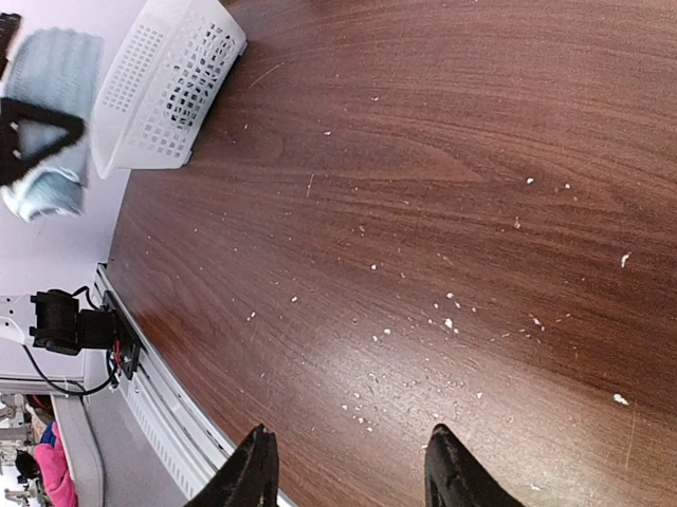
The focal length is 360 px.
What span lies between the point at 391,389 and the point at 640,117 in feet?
0.704

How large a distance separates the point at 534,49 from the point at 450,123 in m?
0.077

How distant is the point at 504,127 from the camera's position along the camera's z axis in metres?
0.188

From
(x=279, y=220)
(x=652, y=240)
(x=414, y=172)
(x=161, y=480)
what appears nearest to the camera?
(x=652, y=240)

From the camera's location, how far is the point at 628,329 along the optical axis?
13.2 cm

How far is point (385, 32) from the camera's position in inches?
10.03

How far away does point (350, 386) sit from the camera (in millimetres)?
225

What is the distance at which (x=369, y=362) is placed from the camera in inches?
8.63

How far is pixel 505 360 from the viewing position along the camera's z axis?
0.556 feet

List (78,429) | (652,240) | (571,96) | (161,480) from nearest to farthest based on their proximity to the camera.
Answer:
(652,240), (571,96), (161,480), (78,429)

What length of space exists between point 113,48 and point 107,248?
16.14 inches

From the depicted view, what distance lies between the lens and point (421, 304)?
20.5 cm

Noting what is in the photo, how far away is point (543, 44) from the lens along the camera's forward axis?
0.175 meters

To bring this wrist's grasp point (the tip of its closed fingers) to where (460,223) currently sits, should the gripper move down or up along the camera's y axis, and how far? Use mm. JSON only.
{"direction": "up", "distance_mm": 71}

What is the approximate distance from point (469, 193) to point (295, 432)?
0.682 ft

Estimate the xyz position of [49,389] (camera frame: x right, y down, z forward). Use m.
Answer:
(-0.648, 0.304, 0.562)

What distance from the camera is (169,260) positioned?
0.408 meters

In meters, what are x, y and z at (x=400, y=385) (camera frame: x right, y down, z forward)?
(0.034, 0.080, 0.204)

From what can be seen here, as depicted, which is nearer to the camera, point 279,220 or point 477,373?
point 477,373

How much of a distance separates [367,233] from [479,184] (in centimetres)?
8.0

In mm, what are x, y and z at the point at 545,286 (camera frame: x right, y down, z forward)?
(103, 18, 163)

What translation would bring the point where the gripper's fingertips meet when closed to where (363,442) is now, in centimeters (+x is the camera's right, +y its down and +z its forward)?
(1.1, 7.0, 11.9)

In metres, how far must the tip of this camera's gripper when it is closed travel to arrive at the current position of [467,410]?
0.112

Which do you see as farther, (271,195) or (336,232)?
(271,195)

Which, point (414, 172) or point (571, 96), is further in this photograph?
point (414, 172)

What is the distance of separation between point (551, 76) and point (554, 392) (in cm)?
17.7

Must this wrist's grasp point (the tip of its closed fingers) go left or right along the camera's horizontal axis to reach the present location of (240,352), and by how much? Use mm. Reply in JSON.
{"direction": "left", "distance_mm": 92}
